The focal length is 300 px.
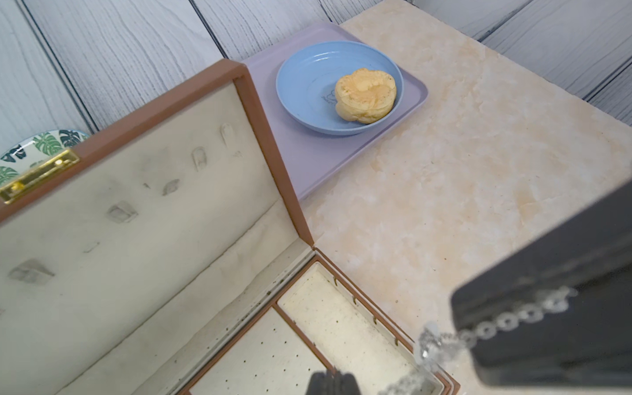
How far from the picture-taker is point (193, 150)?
0.195 meters

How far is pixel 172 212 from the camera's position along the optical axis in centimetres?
20.4

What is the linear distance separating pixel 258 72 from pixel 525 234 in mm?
463

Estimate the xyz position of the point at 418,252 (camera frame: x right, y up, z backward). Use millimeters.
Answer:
(124, -63, -352)

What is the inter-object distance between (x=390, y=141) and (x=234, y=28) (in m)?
0.307

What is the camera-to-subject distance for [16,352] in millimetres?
171

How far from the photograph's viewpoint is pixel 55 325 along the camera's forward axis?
0.591 ft

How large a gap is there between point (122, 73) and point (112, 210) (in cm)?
33.7

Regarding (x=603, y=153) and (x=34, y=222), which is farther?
(x=603, y=153)

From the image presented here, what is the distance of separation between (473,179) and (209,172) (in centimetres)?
35.3

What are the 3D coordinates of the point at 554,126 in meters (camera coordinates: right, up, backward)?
(0.374, 0.103, -0.460)

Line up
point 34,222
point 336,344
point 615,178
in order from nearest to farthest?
point 34,222
point 336,344
point 615,178

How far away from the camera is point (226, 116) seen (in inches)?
7.94

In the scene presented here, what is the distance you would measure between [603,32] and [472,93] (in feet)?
0.694

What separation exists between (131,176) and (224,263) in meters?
0.101

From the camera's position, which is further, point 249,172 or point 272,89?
point 272,89

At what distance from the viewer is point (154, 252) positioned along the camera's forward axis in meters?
0.206

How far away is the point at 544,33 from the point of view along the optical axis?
1.702 ft

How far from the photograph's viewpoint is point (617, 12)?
17.90 inches

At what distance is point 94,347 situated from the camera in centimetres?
20.3

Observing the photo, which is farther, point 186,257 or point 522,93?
point 522,93

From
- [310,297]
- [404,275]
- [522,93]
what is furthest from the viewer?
[522,93]

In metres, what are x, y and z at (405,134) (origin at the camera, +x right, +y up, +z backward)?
(0.137, 0.087, -0.449)
